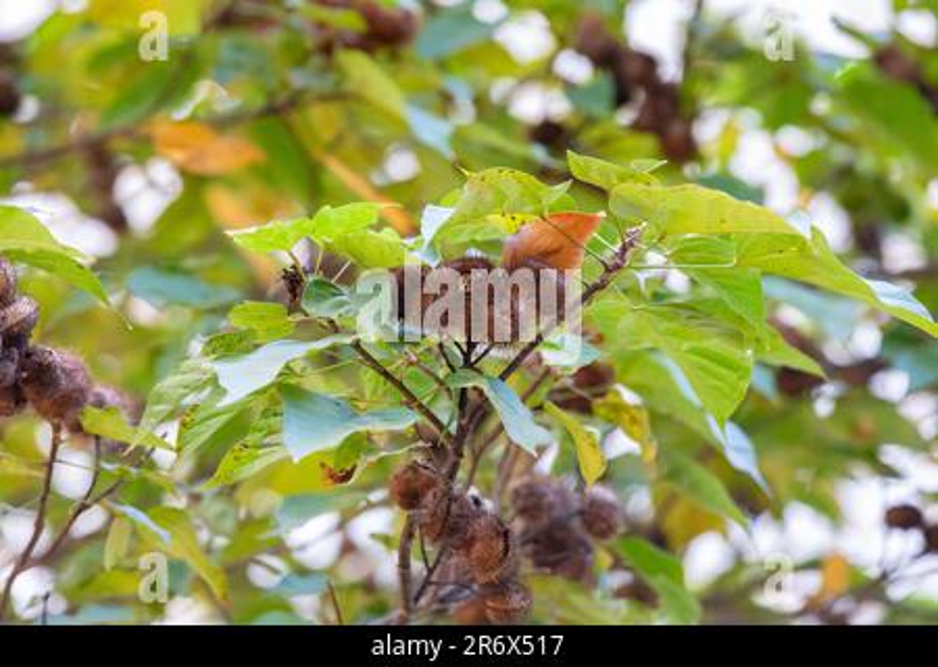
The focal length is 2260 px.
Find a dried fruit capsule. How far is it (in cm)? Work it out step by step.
Location: (55, 384)
Opposite edges: (32, 347), (80, 428)
Apparent size = sqrt((80 - 32)**2 + (428 - 347)**2) = 94 px
True size ~ 5.4 cm
Depth = focal length * true size / apparent size = 2260 * 5.4 / 94 = 129.8 cm
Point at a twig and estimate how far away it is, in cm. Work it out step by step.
Location: (405, 565)
Opposite edges: (405, 620), (407, 515)
Apparent size = sqrt((407 - 405)**2 + (620 - 515)**2) = 105 px
True size ~ 6.1 cm
Depth = focal length * true size / apparent size = 2260 * 6.1 / 105 = 131.3 cm
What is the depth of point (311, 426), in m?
1.14
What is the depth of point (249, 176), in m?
2.09
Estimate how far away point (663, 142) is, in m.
2.04
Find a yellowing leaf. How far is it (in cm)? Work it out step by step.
Location: (203, 149)
Opposite edges: (151, 136), (261, 161)
Apparent size = sqrt((261 - 151)**2 + (161 - 136)**2) = 113 px
True size ~ 9.7 cm
Depth = focal length * true size / apparent size = 2260 * 9.7 / 113 = 194.0 cm
